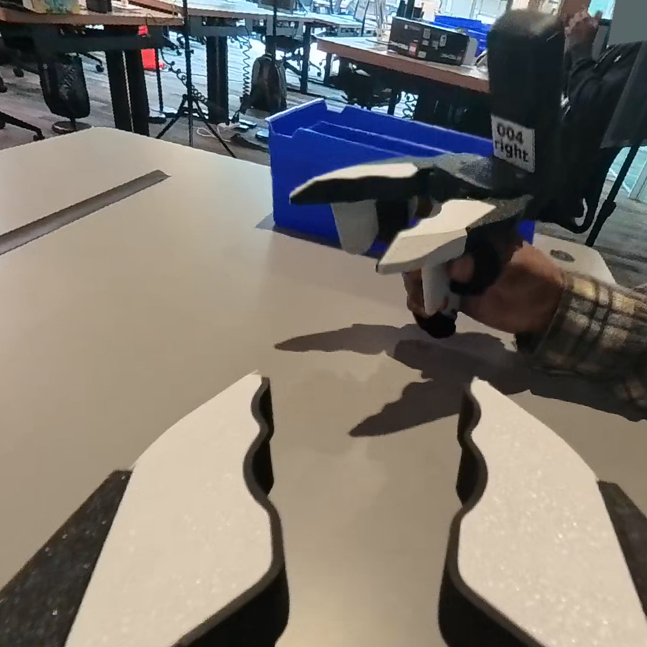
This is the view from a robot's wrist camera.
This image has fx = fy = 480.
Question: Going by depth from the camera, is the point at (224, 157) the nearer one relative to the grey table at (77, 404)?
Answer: No

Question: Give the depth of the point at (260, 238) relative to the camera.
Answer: 55.2 centimeters

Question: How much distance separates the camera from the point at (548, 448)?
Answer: 9.2 centimeters

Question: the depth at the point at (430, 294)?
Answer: 29.7 centimeters

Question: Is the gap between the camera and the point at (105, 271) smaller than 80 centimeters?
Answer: Yes

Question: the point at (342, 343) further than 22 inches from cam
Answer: No

